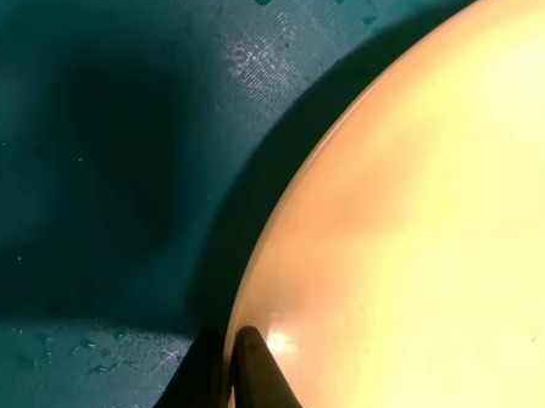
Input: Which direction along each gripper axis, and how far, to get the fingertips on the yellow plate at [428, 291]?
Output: 5.4 cm right / 0.6 cm up / 1.3 cm forward
